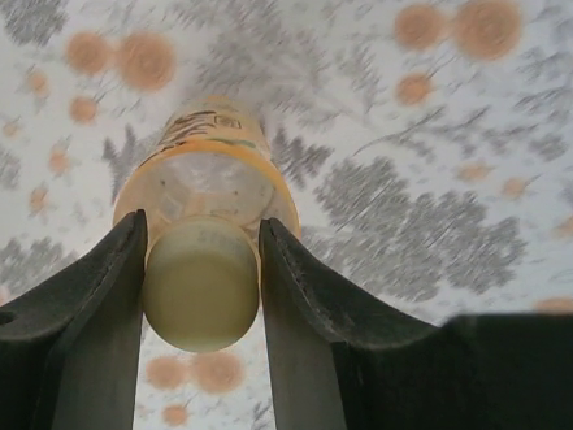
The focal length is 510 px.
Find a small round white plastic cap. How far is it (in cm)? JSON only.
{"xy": [200, 291], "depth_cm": 12.6}
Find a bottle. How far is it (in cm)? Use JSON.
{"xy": [209, 181], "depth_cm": 16.1}
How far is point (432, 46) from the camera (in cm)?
31.8
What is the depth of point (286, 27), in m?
0.327
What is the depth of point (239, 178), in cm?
16.2
